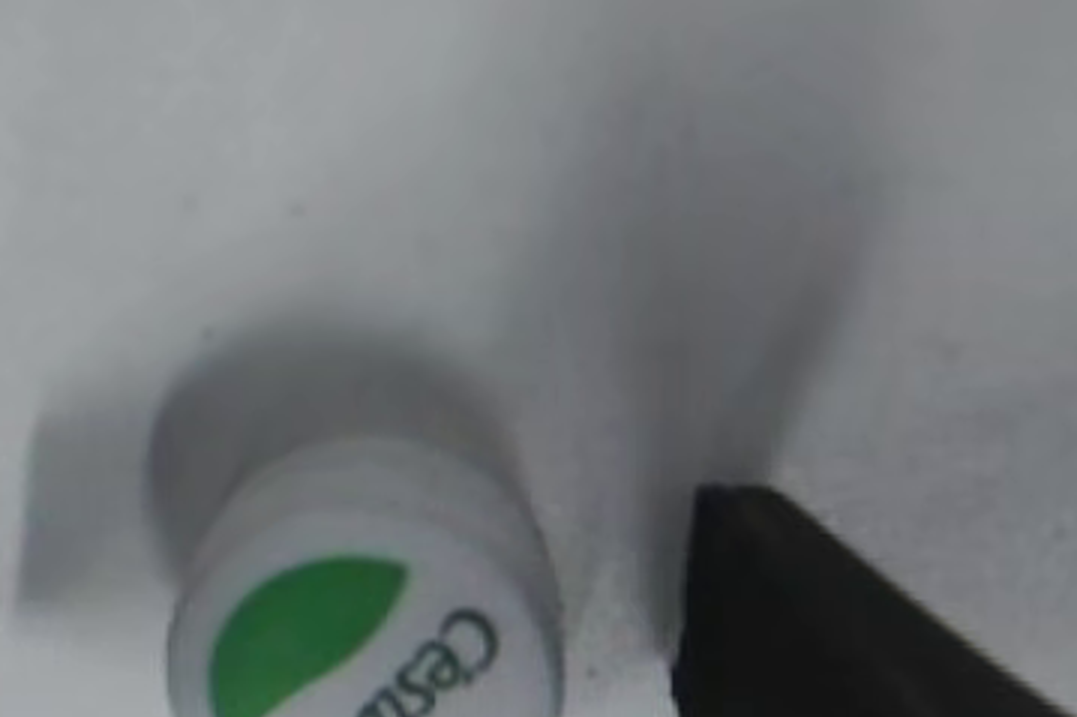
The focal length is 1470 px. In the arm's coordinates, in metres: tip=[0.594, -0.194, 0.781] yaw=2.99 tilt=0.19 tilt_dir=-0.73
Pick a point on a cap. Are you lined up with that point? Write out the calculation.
Cap: at (364, 688)
Going straight down, the gripper lands at: (331, 614)
Offset right in the picture ≈ 0.004 m
Offset up in the picture ≈ 0.002 m
Picture right, in the arm's axes = (cos(yaw), sin(yaw)) = (cos(2.99), sin(2.99)) = (-0.989, 0.151)
Picture up, in the arm's axes = (-sin(yaw), cos(yaw)) = (-0.151, -0.989)
Move = offset right × picture right + offset up × picture up = 0.004 × (-0.989, 0.151) + 0.002 × (-0.151, -0.989) = (-0.004, -0.001) m
Goal = tip + move = (0.594, -0.194) + (-0.004, -0.001) = (0.590, -0.195) m
Distance to move = √((-0.004)² + (-0.001)²) = 0.004 m
Lined up (within 0.02 m)? 0.004 < 0.02, so yes
